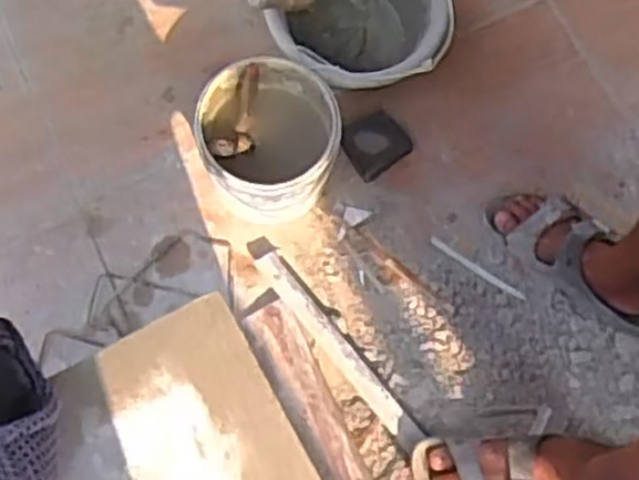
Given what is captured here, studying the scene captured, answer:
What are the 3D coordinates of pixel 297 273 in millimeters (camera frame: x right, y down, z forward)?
(-31, 43, 1174)

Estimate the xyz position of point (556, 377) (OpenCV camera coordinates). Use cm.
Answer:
(30.0, 17.1, 113.3)

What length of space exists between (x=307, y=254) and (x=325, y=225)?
4.7 centimetres

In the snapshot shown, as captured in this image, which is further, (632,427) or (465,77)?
(465,77)

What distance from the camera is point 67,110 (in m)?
1.19

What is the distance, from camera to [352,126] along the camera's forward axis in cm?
116.2

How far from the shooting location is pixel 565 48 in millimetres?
1258

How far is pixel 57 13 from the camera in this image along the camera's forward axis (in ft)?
3.94

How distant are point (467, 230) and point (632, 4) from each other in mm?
432

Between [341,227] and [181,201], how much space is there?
0.23 meters

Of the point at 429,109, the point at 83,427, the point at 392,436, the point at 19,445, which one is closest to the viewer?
the point at 19,445

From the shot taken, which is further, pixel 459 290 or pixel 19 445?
pixel 459 290

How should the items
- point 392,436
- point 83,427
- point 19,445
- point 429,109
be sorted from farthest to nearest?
point 429,109 > point 392,436 > point 83,427 > point 19,445

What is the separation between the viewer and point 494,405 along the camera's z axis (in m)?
1.11

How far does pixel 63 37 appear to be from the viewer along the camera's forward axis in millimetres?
1209

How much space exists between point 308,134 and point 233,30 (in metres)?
0.22

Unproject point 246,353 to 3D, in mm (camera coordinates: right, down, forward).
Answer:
(-32, 47, 370)

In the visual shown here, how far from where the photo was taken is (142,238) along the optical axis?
1164 mm

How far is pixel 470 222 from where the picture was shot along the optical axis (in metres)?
1.20

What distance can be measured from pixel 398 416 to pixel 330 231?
10.14 inches

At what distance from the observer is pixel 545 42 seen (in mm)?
1260

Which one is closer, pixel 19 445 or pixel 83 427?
pixel 19 445

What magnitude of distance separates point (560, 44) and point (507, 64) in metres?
0.09
